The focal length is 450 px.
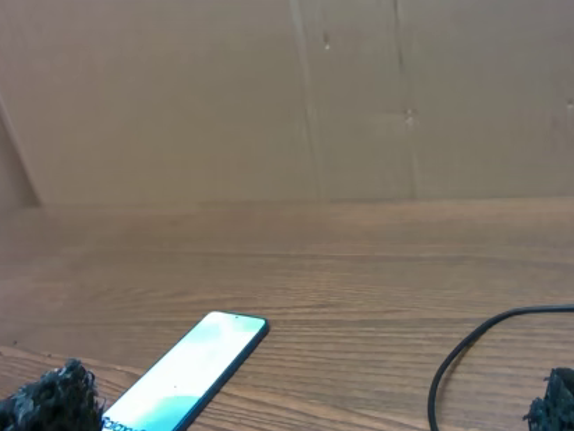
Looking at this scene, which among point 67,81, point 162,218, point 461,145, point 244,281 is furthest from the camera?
point 67,81

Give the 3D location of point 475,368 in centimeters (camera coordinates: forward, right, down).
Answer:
(32.6, 14.2, 11.5)

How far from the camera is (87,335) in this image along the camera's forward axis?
1.632 ft

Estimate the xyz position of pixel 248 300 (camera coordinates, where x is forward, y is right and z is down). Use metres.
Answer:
(0.487, -0.040, 0.091)

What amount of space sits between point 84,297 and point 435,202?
47.0 cm

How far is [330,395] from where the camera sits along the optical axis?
337 millimetres

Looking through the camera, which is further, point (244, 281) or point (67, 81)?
point (67, 81)

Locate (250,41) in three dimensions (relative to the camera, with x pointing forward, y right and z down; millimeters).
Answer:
(652, -51, -247)

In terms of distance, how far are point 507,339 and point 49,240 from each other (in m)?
0.751

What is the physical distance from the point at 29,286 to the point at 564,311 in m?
0.653

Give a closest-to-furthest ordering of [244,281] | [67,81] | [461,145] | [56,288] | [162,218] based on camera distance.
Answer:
[244,281] → [461,145] → [56,288] → [162,218] → [67,81]

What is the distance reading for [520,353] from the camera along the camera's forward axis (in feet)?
1.074

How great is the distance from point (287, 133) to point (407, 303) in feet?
1.166

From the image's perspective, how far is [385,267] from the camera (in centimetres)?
48.6

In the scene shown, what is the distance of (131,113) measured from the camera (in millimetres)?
808

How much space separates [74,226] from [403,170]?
60.1 centimetres

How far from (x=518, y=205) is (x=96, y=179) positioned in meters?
0.763

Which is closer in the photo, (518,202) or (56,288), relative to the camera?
(518,202)

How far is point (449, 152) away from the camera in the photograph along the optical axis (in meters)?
0.584

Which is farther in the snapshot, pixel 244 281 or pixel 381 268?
pixel 244 281

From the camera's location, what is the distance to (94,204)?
955 mm

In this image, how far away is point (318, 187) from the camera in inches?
27.44

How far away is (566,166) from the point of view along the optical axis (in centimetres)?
52.4
